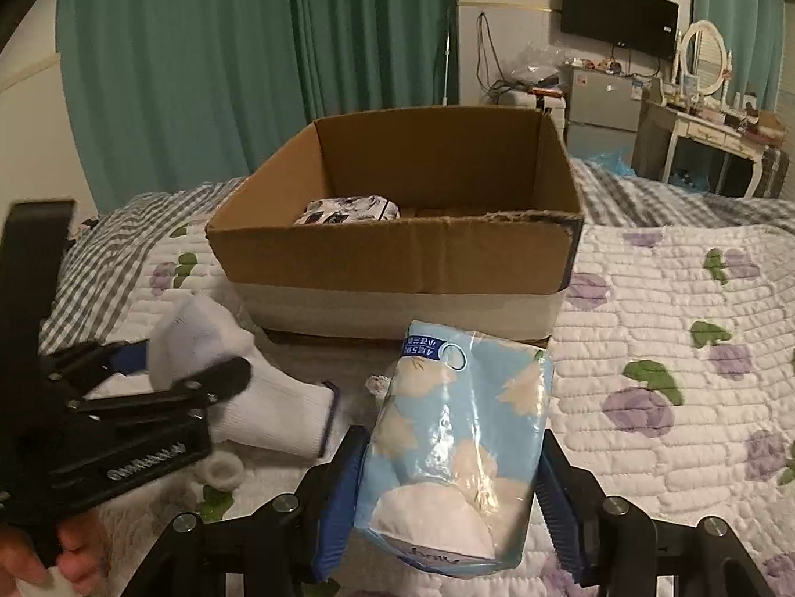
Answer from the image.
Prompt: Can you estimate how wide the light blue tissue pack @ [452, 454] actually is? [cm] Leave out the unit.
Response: 4.9

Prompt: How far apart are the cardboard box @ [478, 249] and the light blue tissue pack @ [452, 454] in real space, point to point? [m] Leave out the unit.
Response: 0.104

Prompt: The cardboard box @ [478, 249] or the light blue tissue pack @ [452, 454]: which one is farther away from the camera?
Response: cardboard box

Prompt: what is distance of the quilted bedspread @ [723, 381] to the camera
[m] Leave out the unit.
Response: 0.217

